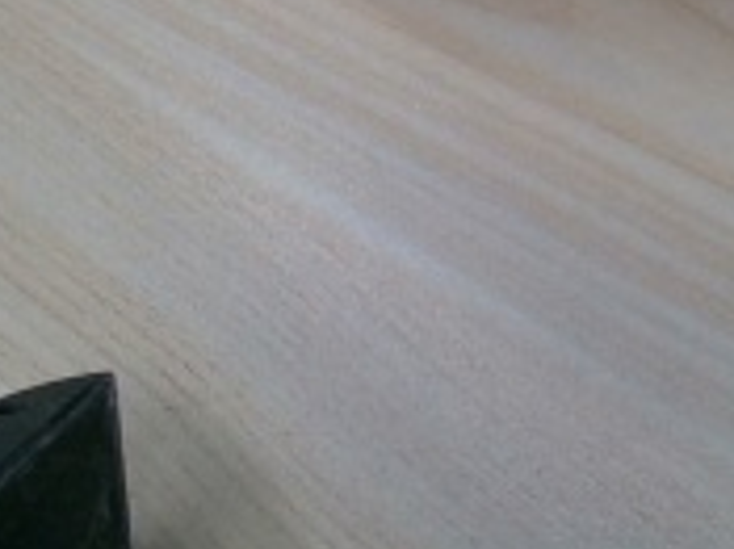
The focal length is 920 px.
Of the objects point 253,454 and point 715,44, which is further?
point 715,44

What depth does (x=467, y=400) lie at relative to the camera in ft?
0.348

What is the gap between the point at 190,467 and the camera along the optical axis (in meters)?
0.105

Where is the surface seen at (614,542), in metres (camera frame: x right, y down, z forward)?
(0.027, 0.029, 0.096)

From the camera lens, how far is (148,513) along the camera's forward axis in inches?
4.04

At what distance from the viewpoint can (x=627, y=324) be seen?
0.359 ft

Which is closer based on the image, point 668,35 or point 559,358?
point 559,358

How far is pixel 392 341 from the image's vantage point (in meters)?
0.111

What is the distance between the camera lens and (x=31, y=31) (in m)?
0.144

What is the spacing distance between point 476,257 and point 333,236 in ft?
0.061

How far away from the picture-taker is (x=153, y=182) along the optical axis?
0.127 meters

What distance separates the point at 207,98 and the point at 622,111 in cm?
5.9

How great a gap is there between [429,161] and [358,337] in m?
0.028

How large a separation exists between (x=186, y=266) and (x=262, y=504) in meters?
0.034

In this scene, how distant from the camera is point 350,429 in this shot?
0.346 ft

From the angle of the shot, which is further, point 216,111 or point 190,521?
point 216,111

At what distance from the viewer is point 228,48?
139 millimetres

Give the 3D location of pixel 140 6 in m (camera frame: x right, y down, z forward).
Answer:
(-0.034, -0.040, 0.146)

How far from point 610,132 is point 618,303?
0.028 meters

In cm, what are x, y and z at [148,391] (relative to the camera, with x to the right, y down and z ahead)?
(-2.6, 1.4, 11.0)

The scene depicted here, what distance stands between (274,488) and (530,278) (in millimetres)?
41
